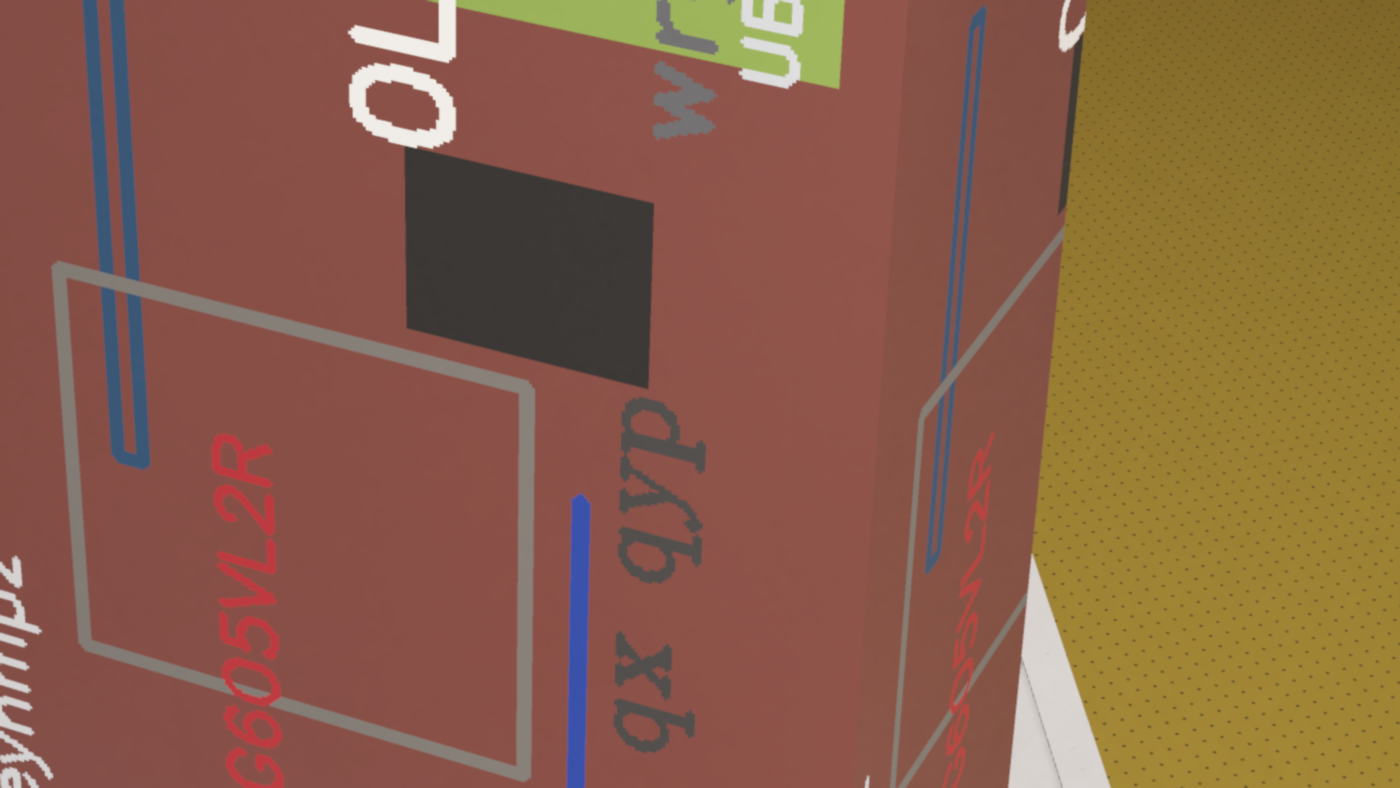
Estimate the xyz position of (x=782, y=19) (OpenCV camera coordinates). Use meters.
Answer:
(0.008, -0.037, 0.328)

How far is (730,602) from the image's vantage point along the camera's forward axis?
14.32 inches

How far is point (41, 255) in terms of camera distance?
38.2cm

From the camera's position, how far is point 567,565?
0.371 m

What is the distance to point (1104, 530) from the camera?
2890mm

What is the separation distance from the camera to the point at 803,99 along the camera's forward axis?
331 millimetres

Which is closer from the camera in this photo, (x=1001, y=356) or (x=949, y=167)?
(x=949, y=167)

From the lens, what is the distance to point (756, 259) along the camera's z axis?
1.122 feet

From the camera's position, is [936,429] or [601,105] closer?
[601,105]

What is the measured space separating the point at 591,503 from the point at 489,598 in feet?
0.067

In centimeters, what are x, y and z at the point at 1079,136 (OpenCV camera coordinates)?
(40.5, -27.5, 356.8)

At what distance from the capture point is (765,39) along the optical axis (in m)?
0.330

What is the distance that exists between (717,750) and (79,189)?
0.312 feet

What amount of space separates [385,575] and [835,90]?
0.291 ft

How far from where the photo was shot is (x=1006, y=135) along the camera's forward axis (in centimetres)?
36.5

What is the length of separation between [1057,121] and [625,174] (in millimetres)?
63

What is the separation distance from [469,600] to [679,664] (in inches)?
1.03

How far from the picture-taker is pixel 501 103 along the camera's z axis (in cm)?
34.6

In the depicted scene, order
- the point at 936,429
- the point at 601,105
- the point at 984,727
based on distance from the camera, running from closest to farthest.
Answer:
the point at 601,105 → the point at 936,429 → the point at 984,727

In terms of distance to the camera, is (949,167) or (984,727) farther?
(984,727)

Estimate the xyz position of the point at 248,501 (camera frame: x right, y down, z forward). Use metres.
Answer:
(-0.052, 0.012, 0.386)

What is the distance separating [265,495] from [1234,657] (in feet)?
7.883

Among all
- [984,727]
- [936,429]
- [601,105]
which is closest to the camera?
[601,105]
